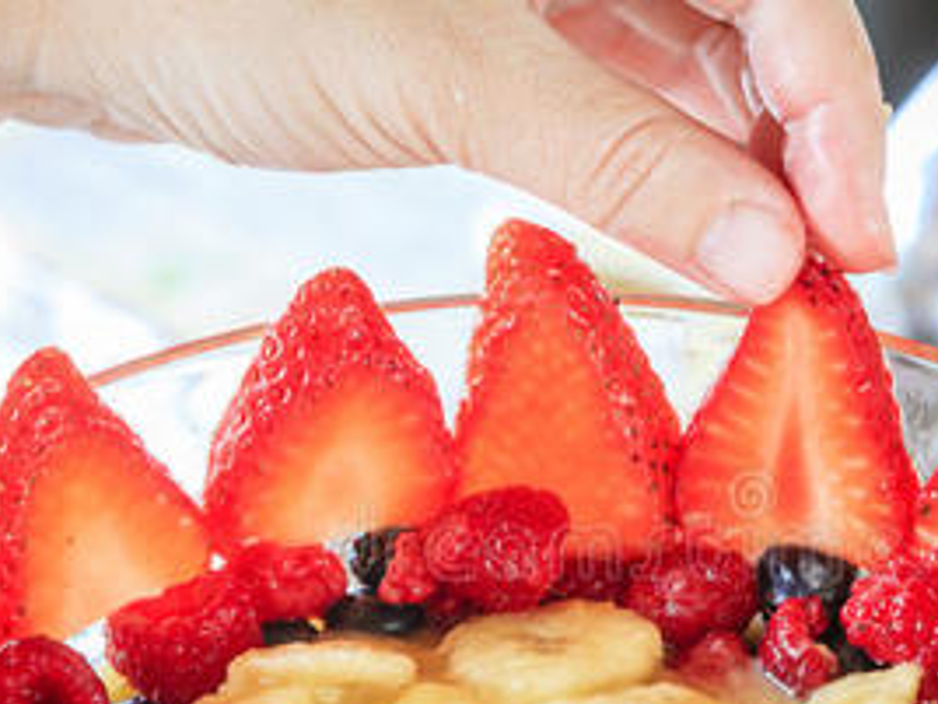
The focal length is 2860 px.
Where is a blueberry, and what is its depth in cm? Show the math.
Position in the image: (803, 576)
Endpoints: (761, 572), (852, 579)
Size in pixels = sqrt((852 - 761)**2 + (579 - 572)**2) = 91 px
Physical size ~ 1.3 cm
Distance from the camera = focal length * physical size / size in pixels = 2860 * 1.3 / 91 = 40.9 cm
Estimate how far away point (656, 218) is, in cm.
38.6
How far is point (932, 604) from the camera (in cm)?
39.0
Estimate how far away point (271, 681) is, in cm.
38.6
